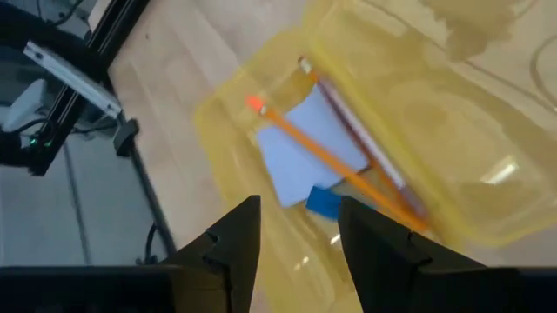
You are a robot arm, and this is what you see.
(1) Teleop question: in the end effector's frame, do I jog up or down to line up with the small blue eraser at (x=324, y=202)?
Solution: Down
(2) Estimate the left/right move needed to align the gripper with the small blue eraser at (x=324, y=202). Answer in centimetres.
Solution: Right: 2.7 cm
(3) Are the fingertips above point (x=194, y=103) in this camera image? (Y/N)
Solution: N
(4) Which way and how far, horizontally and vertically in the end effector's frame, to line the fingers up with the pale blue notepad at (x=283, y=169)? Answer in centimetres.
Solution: Left: 0.5 cm and down: 4.5 cm
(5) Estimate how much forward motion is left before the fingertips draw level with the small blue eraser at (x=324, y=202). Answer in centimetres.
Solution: 10.2 cm
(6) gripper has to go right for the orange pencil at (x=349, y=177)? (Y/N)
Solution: Y
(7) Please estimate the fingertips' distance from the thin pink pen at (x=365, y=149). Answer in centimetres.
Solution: 12.7 cm
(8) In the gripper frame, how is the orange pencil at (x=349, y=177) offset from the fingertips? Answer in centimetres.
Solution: Right: 4.6 cm, down: 3.6 cm and forward: 10.5 cm
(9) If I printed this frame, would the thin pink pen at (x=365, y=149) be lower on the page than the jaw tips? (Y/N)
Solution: N
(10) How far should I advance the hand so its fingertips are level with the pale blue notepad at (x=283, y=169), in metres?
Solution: 0.143 m
